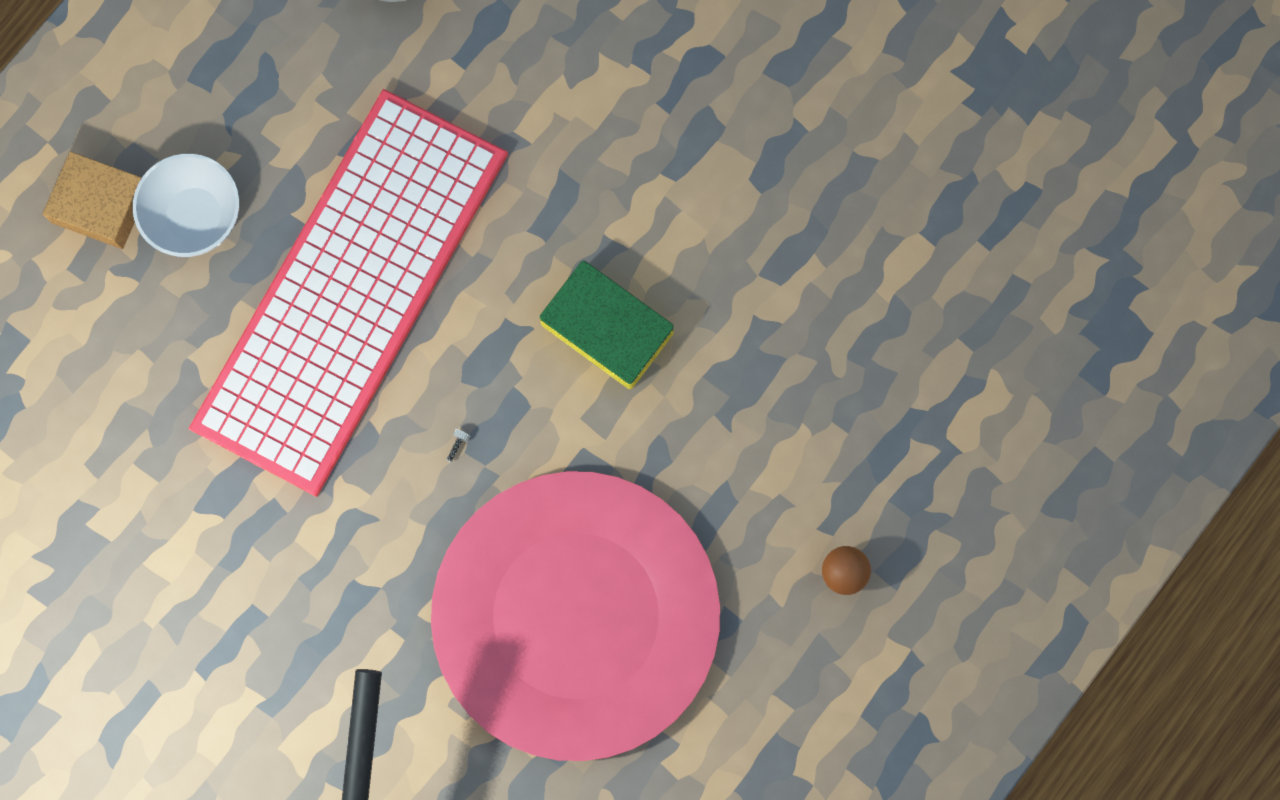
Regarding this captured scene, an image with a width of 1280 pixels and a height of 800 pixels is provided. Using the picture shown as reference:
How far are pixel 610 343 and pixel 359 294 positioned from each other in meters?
0.232

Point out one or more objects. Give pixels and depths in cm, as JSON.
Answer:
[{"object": "plate", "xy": [575, 616], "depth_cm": 185.9}, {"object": "box", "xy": [93, 200], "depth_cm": 190.2}]

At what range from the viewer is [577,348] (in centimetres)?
188.7

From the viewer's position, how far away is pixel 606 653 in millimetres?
1852

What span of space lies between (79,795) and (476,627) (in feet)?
1.225

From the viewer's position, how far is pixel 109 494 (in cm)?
188.6

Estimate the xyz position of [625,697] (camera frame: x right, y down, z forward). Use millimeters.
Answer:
(-13, 259, 1842)

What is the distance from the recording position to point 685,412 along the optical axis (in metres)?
1.895

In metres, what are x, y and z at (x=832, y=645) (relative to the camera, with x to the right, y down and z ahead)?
(0.169, 0.216, 1.856)

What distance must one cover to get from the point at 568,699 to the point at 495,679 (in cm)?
6.6

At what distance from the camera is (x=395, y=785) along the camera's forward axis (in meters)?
1.837

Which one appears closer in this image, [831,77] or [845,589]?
[845,589]

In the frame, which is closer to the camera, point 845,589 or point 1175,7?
point 845,589

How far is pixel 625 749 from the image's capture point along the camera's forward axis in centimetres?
182.6

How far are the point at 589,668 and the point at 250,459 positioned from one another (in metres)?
0.354

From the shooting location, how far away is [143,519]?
74.07 inches

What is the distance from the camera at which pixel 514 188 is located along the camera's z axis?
6.348 ft
